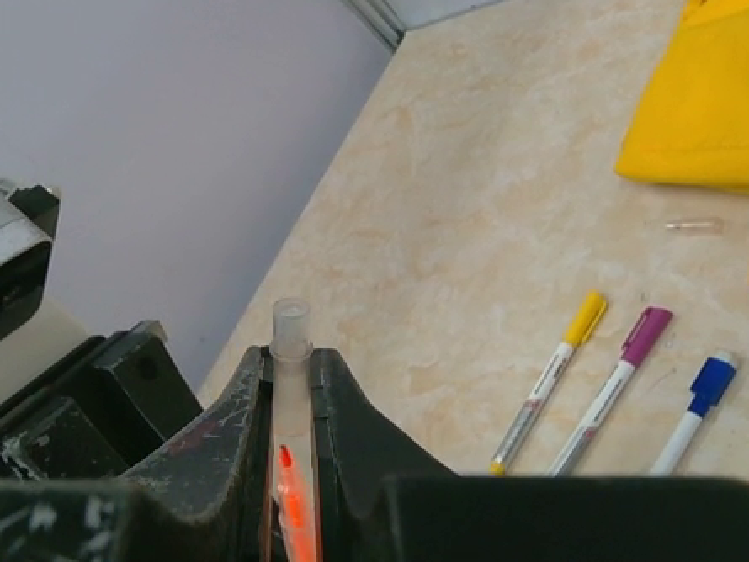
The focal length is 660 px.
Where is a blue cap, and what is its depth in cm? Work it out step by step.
Location: (714, 377)
Edges: (695, 411), (729, 353)
Size in the image = √((729 − 695)² + (411 − 353)²) = 67 px
True size ≈ 3.7 cm
Distance = focal length × true size / size in the image = 660 × 3.7 / 67 = 36.4 cm
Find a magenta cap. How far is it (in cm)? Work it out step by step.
Location: (650, 325)
Edges: (626, 361), (661, 308)
Size in the image = √((661 − 626)² + (361 − 308)²) = 64 px
True size ≈ 4.0 cm
Distance = focal length × true size / size in the image = 660 × 4.0 / 64 = 41.2 cm
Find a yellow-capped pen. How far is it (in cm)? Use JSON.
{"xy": [594, 305], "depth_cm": 44.1}
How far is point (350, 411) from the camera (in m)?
0.108
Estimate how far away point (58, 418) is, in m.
0.183
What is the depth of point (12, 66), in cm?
69.3
